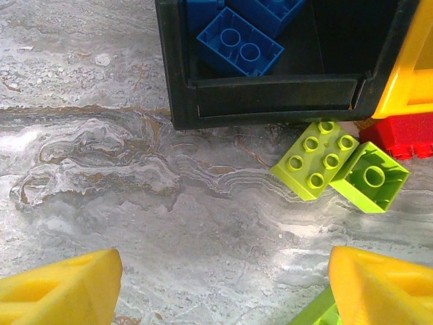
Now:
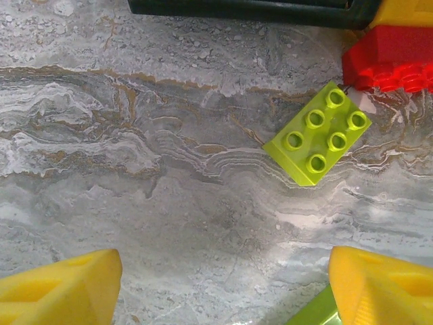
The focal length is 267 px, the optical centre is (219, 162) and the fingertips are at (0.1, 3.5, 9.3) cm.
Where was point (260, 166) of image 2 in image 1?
[264, 184]
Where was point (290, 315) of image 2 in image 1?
[294, 314]
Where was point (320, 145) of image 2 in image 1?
[317, 166]
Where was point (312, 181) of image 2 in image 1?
[314, 195]
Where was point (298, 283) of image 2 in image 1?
[299, 285]
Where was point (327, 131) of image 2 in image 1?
[322, 153]
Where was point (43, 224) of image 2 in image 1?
[83, 234]
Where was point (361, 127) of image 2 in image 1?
[350, 148]
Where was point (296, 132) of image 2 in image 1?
[296, 156]
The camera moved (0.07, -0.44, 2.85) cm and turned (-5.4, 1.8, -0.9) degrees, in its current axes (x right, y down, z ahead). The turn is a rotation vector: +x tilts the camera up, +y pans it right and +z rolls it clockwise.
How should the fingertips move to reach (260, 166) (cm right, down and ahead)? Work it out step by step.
In image 1: (264, 184)
Lens distortion: small
Corrected for the turn = (264, 184) rotated by (5.4, -1.8, 0.9) degrees = (255, 159)
Disparity in y = 159 − 166 = -7 px, too small to triangulate
Estimated depth ≈ 15.1 cm
Right of the camera = (x − centre x) × depth / focal length = (260 − 219) × 15.1 / 267 = 2.3 cm
Down from the camera = (y − centre y) × depth / focal length = (166 − 162) × 15.1 / 267 = 0.2 cm
From the fingertips = (right, down, depth) − fingertips = (2.3, 0.2, 15.1) − (0.1, 3.5, 9.3) = (2.2, -3.3, 5.8) cm
Would closing now pinch that exact spot? no
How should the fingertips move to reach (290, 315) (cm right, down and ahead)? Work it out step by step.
In image 1: (294, 314)
Lens distortion: small
Corrected for the turn = (294, 314) rotated by (5.4, -1.8, 0.9) degrees = (280, 282)
Disparity in y = 282 − 315 = -33 px
Pixels from centre = 282 − 162 = 120 px
Depth = (focal length × move down − pixels from centre × move ahead) / disparity = (267 × (-0.44) − 120 × 2.85) / (-33) = (-117.48 − 342) / (-33) = -459.48 / (-33) = 13.9 cm
Right of the camera = (x − centre x) × depth / focal length = (290 − 219) × 13.9 / 267 = 3.7 cm
Down from the camera = (y − centre y) × depth / focal length = (315 − 162) × 13.9 / 267 = 8.0 cm
From the fingertips = (right, down, depth) − fingertips = (3.7, 8.0, 13.9) − (0.1, 3.5, 9.3) = (3.6, 4.5, 4.6) cm
Would closing now pinch that exact spot? no
